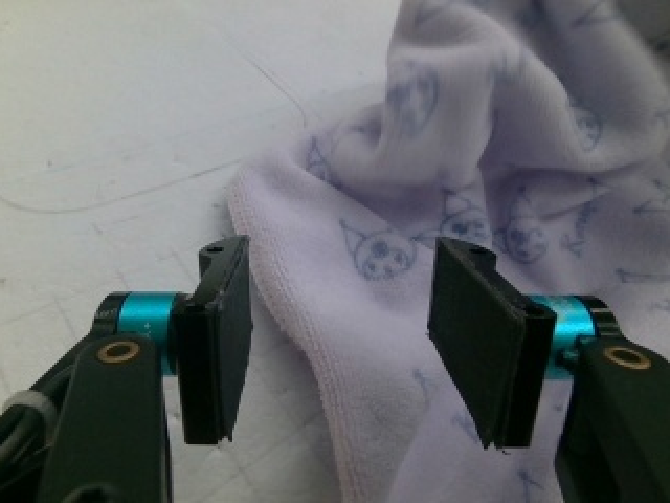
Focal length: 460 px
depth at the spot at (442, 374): 14 cm
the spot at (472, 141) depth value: 17 cm
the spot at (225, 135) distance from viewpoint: 20 cm
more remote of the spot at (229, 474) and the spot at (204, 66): the spot at (204, 66)
